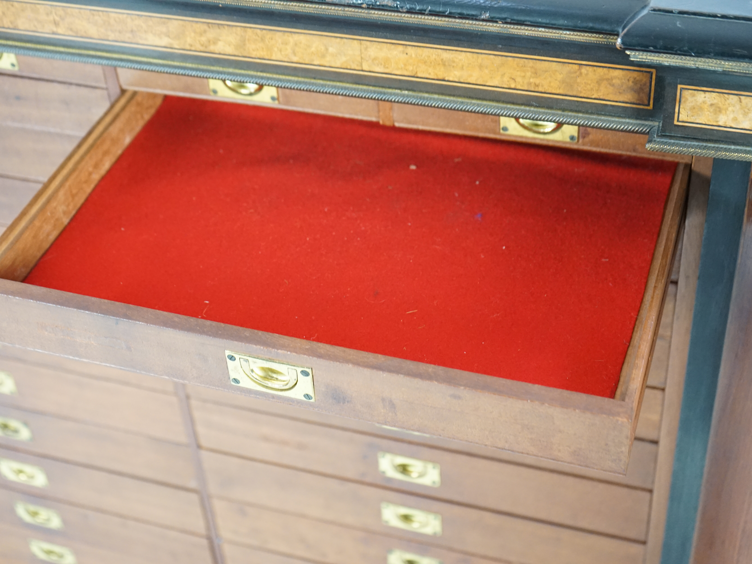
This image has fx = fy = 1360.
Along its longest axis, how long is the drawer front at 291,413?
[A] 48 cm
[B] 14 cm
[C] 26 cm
A
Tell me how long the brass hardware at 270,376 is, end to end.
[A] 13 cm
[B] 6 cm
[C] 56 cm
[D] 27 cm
B
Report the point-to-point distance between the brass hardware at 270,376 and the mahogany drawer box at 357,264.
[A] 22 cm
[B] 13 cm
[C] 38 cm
B
